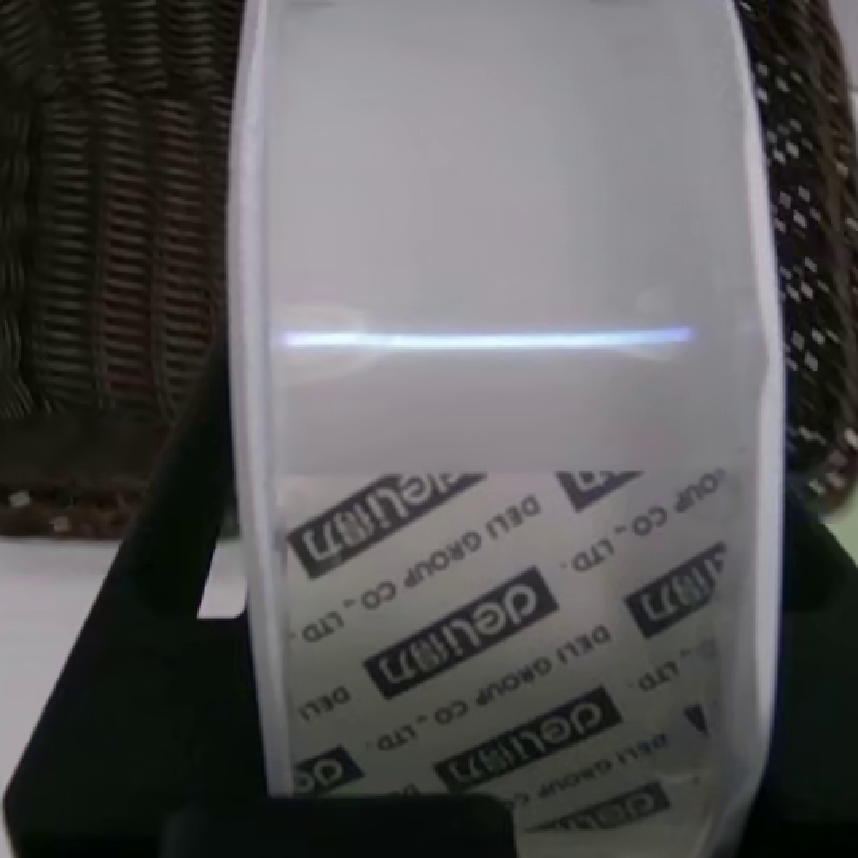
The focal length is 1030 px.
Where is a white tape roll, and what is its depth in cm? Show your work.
Position in the image: (511, 374)
Edge pixels: (234, 391), (780, 391)
Apparent size = 780 − 234 = 546 px
True size ≈ 3.7 cm
Depth = focal length × true size / apparent size = 1030 × 3.7 / 546 = 7.0 cm
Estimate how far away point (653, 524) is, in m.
0.069
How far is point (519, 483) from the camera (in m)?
0.068
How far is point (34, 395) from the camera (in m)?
0.354
